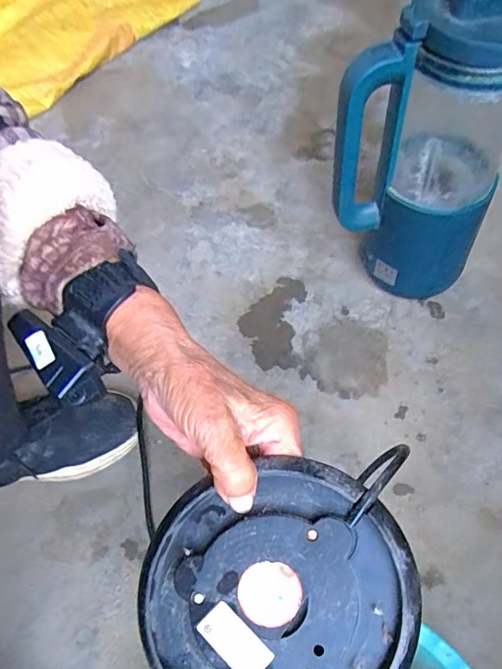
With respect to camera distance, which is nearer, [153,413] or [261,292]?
[153,413]

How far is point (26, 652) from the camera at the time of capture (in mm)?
418

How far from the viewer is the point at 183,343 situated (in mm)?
292

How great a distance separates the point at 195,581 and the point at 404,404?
351 mm

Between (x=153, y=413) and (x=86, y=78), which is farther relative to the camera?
(x=86, y=78)

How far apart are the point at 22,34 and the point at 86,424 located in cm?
75.2

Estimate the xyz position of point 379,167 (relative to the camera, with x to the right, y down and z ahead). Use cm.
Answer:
(13.1, -15.7, 50.4)

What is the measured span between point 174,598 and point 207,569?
0.027m

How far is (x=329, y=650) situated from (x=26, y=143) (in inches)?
13.35

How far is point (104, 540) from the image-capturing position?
1.550 feet

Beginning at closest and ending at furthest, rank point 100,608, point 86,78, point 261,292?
point 100,608 < point 261,292 < point 86,78

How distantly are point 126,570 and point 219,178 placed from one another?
55.6 cm

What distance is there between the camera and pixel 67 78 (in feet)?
3.031

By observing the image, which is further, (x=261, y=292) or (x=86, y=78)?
(x=86, y=78)

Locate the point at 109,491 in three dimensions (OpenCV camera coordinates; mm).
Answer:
(-151, 174, 502)

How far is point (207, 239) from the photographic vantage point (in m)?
0.697

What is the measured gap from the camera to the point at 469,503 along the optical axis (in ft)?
1.467

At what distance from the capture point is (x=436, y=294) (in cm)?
59.1

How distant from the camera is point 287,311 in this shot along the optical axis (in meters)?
0.607

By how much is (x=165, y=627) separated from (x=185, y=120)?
78.2 cm

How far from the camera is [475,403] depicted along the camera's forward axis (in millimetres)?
507

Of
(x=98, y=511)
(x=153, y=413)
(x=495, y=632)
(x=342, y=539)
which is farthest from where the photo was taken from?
(x=98, y=511)

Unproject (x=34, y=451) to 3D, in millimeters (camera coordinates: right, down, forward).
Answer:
(-210, 121, 471)
